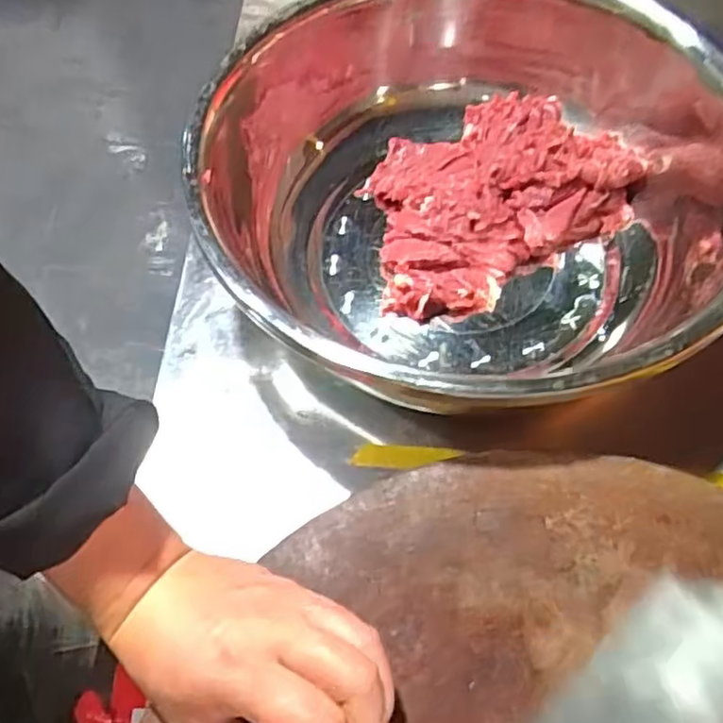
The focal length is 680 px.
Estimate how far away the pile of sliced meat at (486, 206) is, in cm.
57.0
